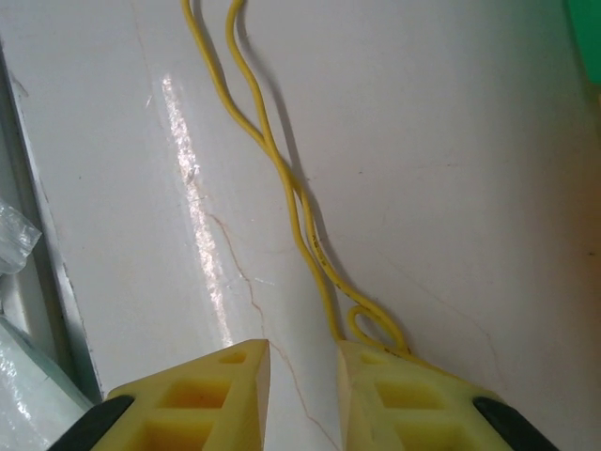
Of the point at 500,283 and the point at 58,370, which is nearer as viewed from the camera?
the point at 500,283

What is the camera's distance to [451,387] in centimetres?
6.7

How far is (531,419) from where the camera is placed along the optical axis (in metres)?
0.120

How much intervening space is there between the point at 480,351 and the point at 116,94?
6.12 inches

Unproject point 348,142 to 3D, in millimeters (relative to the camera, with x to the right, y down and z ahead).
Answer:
(17, -28, 123)

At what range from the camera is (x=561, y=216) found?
116 mm

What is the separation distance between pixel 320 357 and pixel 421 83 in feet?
0.322

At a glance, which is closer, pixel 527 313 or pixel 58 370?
pixel 527 313

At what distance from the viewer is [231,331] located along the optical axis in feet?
0.436

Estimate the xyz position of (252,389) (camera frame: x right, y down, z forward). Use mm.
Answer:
(-8, 30, 67)

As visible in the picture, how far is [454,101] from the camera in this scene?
4.65 inches

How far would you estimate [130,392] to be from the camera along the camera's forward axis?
2.57 inches

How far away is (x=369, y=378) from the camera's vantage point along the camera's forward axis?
0.232 feet

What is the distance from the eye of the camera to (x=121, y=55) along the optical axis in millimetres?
132

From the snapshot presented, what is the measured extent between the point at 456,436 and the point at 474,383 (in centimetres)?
7.4

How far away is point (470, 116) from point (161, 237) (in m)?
0.114

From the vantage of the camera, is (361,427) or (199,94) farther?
(199,94)
